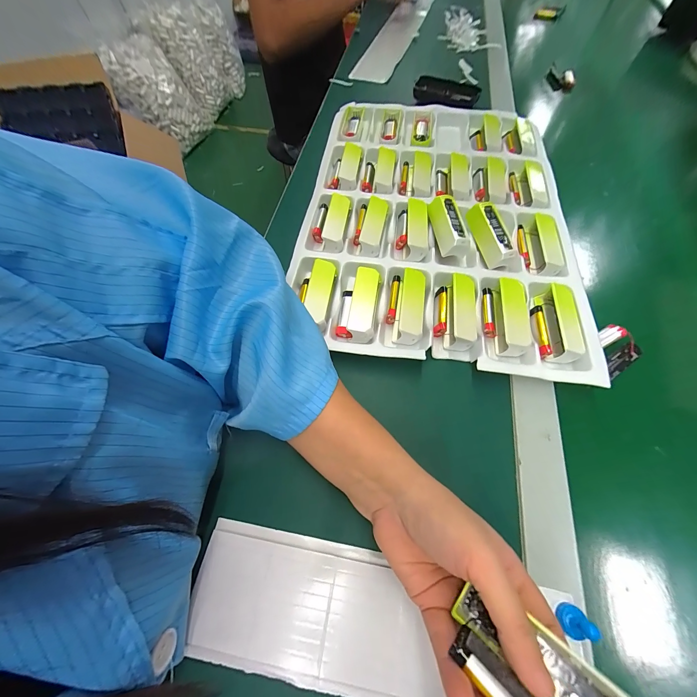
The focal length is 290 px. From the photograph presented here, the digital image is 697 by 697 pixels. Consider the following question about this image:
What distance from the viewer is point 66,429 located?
12.8cm

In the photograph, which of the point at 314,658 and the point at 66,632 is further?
the point at 314,658

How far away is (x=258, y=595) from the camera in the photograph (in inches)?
8.18

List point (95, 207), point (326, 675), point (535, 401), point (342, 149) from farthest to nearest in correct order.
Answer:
point (342, 149) → point (535, 401) → point (326, 675) → point (95, 207)

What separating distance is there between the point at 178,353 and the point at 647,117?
1142 millimetres

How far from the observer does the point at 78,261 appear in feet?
0.476

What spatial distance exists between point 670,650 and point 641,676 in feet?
0.259

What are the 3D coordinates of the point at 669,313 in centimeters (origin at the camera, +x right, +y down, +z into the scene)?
(67.7, -7.4, 61.8)

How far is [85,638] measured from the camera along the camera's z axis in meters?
0.133

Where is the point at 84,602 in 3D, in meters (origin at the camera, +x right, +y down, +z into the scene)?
(-0.124, 0.120, 0.138)

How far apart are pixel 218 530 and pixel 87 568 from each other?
0.095 meters

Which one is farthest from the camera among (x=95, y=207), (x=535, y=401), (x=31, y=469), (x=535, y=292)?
(x=535, y=292)

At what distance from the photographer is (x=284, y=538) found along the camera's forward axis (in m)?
0.225

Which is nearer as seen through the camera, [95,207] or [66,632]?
[66,632]

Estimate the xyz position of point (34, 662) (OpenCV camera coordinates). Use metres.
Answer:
(-0.128, 0.128, 0.119)

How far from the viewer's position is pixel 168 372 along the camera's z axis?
0.594ft

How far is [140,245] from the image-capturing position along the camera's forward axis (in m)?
0.172

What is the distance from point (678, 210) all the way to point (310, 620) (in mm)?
1046

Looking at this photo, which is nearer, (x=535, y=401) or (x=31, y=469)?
(x=31, y=469)

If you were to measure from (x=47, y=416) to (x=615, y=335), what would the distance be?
44.4cm

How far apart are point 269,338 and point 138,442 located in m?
0.097

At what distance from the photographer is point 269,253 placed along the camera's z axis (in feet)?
0.784

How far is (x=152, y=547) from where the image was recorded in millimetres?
175
